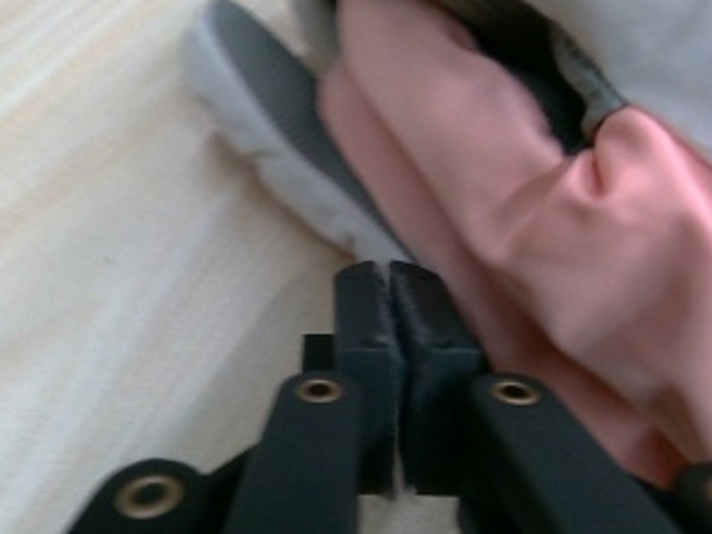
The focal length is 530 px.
- Answer this for the image: the pink fabric at 601,247 closer to the camera than point 54,142?
= yes
- Let me know the depth of point 630,247. Measure in meters. Leave out the unit.
= 0.08
- Point 357,106 is how far from the camera, in meters? Leave out the unit.
= 0.11
- distance point 381,330 and the pink fabric at 601,247
Measure in meters. Leave out the unit.
= 0.03
- I want to know how far point 410,449 is from the camera. Measure in meters. Leave out the unit.
= 0.08
- Measure point 569,147 to point 54,142, straight line. Measure in meters. Leave out the unit.
= 0.13
- distance from point 357,106 to point 410,449, in meters? Leave out the unit.
= 0.07
